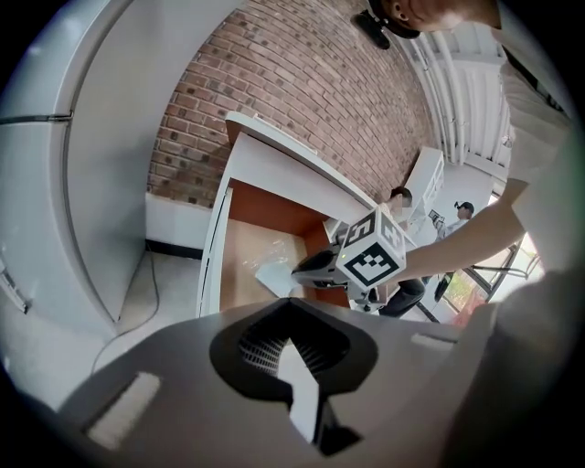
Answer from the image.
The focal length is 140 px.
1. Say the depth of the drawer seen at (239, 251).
~31.1 cm
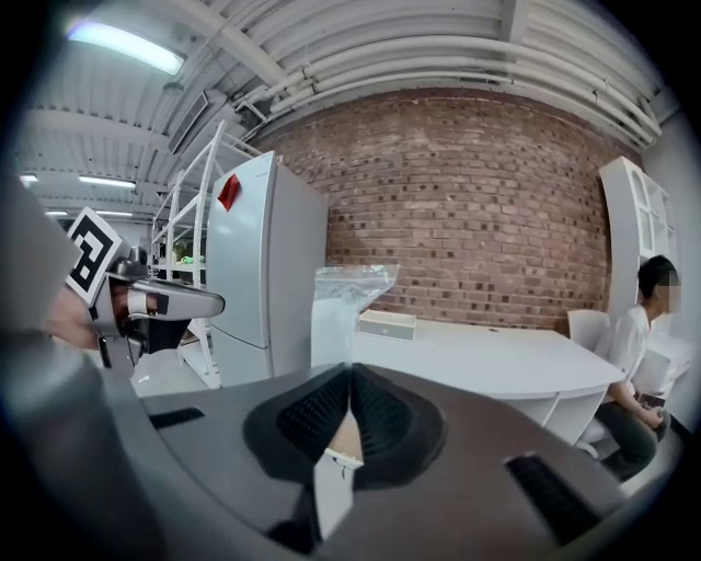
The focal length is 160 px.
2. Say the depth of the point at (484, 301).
~82.2 cm
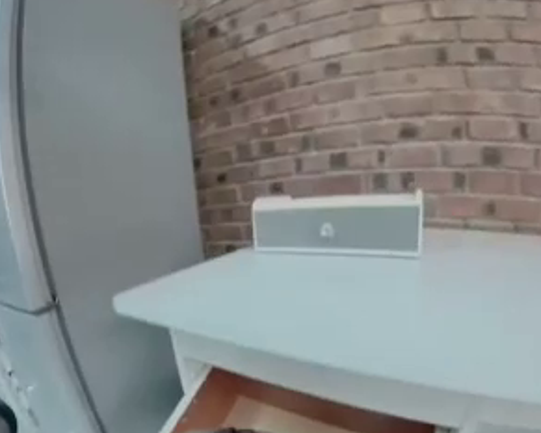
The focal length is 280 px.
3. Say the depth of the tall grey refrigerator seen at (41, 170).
~43.8 cm
